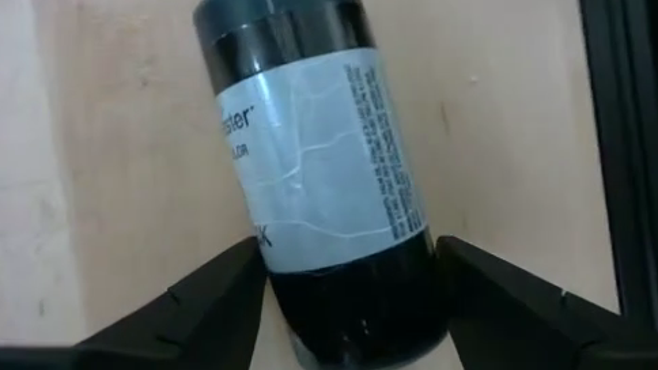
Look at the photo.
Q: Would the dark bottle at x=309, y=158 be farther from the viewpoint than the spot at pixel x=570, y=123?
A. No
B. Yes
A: A.
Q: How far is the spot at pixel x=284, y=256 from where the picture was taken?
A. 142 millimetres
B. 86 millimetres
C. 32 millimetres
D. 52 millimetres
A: B.
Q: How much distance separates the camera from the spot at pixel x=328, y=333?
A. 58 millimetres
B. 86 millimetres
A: B.
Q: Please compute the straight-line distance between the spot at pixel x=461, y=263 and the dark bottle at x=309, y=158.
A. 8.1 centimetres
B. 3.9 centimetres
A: B.
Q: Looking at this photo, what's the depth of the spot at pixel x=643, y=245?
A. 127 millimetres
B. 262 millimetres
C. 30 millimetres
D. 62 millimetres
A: A.
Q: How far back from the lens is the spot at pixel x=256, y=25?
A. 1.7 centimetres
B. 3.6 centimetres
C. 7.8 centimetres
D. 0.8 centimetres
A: C.
